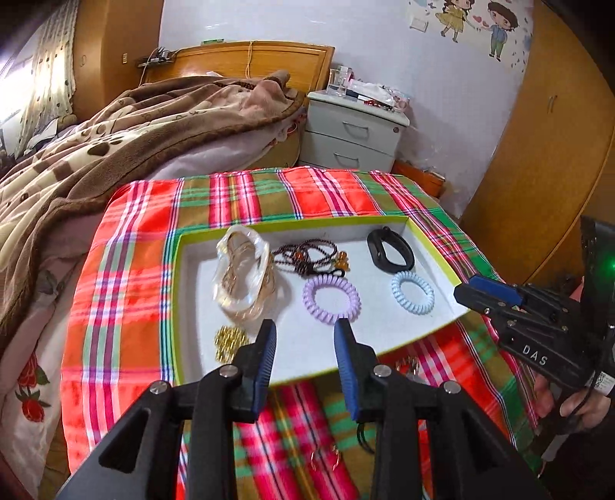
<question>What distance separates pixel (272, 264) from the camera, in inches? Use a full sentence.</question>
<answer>The camera is separated from pixel (272, 264) by 9.4 in.</answer>
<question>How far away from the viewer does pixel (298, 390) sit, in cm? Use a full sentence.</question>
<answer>Relative to the camera, pixel (298, 390) sits at a depth of 16.4 cm.</answer>
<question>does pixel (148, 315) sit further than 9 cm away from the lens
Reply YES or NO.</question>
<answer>YES</answer>
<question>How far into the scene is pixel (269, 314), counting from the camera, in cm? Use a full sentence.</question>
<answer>The depth of pixel (269, 314) is 20.0 cm.</answer>
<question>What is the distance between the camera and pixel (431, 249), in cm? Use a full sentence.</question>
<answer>Relative to the camera, pixel (431, 249) sits at a depth of 26.1 cm.</answer>
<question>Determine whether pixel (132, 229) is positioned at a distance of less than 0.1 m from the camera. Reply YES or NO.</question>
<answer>NO</answer>
